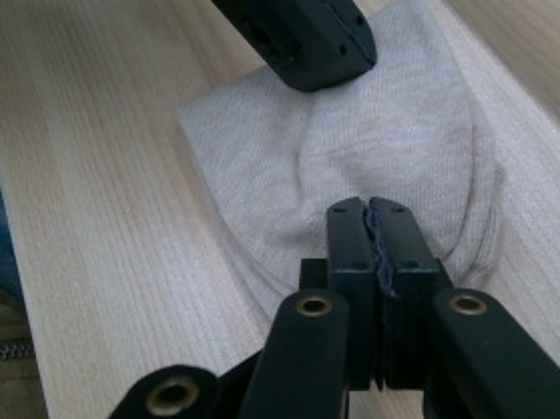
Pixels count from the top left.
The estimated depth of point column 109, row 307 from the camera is 138 mm.
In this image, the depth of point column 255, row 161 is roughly 117 mm.
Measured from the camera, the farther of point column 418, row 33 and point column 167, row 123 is point column 167, row 123.
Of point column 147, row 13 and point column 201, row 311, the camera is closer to point column 201, row 311.
